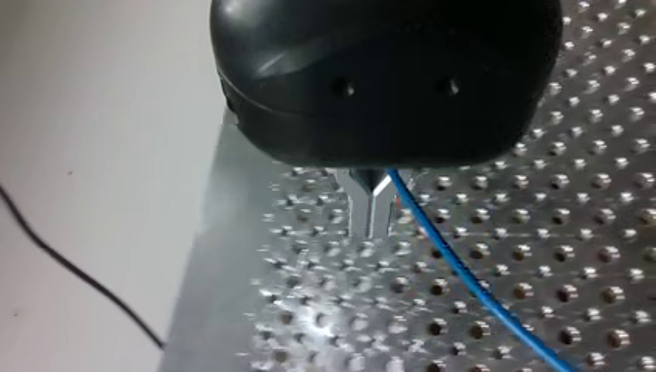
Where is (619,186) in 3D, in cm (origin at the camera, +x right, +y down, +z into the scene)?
(14.8, -0.5, 24.3)

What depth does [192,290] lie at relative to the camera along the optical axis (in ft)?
0.924

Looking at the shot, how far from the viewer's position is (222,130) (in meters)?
0.328

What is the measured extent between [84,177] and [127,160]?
36 mm

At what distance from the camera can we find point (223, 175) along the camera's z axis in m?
0.311

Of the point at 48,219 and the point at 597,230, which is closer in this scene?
the point at 597,230

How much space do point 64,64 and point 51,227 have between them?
6.34 inches

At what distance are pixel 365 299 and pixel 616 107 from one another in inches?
6.84

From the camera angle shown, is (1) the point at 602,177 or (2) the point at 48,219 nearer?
(1) the point at 602,177

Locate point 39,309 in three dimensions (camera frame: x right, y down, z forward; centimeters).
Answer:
(-19.3, 7.4, 31.2)

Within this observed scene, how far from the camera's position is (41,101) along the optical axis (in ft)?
1.316

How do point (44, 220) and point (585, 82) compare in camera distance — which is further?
point (44, 220)

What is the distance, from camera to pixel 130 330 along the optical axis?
287 millimetres

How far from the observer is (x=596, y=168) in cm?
25.0

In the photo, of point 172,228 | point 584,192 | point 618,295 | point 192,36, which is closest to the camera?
point 618,295

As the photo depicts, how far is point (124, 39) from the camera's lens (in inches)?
16.14

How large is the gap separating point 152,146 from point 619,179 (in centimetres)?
30.0

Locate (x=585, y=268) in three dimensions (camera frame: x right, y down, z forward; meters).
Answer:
(0.124, 0.035, 0.231)

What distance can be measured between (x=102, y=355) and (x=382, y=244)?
0.597ft

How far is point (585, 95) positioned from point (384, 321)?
170mm

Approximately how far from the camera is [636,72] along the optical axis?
10.48 inches

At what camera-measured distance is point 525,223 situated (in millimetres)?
247

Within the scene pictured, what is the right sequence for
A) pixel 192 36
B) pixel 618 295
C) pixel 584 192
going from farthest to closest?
1. pixel 192 36
2. pixel 584 192
3. pixel 618 295
